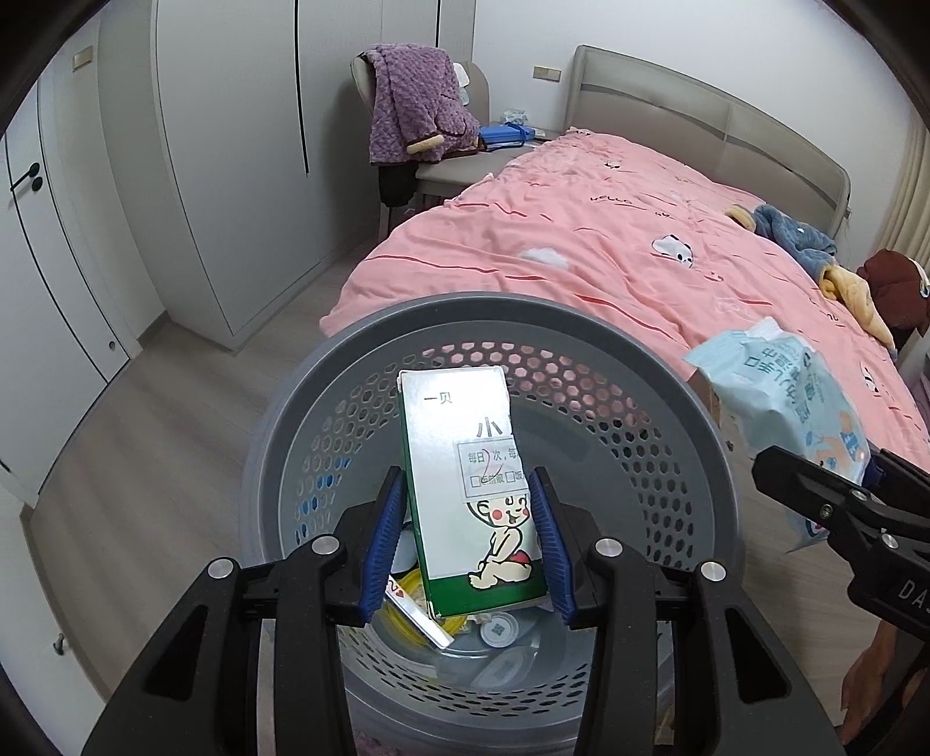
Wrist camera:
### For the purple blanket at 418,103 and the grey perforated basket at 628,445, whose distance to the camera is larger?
purple blanket

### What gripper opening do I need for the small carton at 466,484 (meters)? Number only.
0.035

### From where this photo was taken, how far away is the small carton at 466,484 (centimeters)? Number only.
10.4

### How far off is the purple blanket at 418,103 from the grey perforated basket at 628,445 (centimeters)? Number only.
112.5

